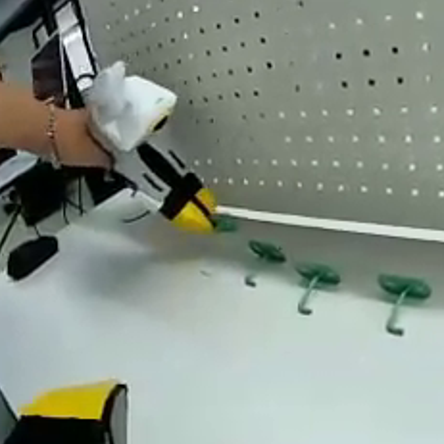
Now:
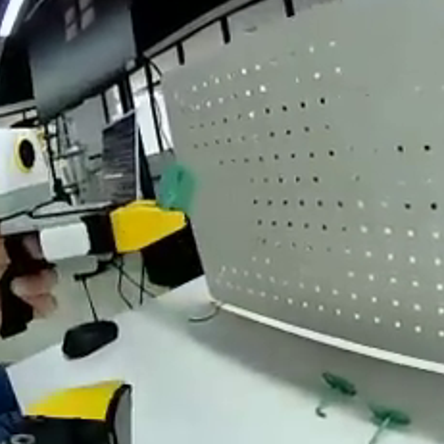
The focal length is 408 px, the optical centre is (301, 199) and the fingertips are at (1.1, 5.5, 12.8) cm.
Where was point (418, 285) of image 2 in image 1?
[363, 165]
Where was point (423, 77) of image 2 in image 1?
out of view
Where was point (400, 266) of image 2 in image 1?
[343, 145]
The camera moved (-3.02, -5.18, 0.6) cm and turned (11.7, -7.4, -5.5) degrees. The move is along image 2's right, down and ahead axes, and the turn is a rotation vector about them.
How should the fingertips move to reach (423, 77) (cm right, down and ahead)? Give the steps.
Match in image 1: out of view, so can't triangulate
Depth ≈ 31.2 cm
Right of the camera ≈ 10.0 cm
Down from the camera ≈ -10.0 cm
From the fingertips = (right, down, depth) − fingertips = (10.0, -10.0, 31.2) − (1.1, 5.5, 12.8) = (8.9, -15.5, 18.4) cm
Would closing now pinch that exact spot? no
